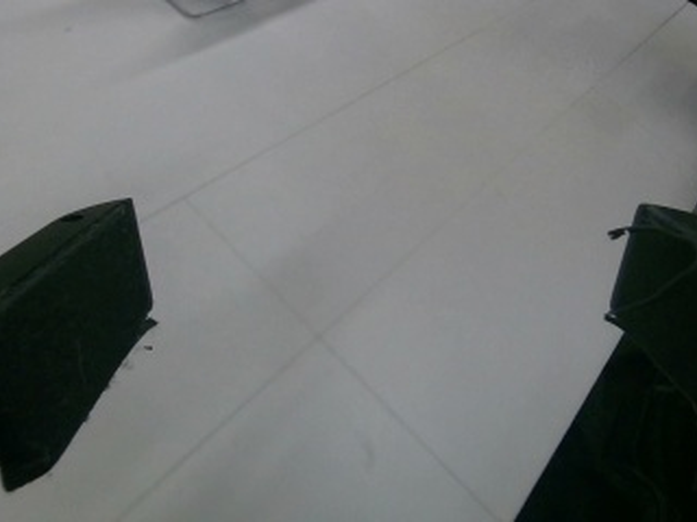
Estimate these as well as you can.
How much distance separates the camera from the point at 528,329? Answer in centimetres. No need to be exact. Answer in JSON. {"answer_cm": 24}
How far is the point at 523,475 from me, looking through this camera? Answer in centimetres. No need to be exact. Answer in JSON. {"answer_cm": 20}
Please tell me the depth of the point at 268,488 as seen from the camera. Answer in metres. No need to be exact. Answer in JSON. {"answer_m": 0.17}
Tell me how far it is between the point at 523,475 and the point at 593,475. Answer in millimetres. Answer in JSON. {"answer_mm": 35}
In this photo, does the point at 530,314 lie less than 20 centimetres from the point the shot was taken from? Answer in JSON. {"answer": false}
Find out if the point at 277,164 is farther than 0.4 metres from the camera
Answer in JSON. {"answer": false}
